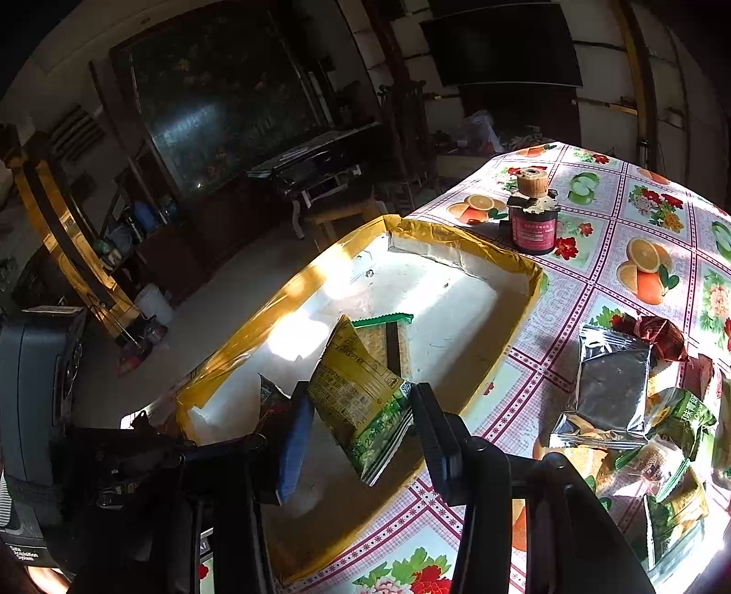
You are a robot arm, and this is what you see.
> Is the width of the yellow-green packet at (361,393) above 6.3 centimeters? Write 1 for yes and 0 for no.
0
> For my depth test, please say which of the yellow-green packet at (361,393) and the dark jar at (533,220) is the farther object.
The dark jar.
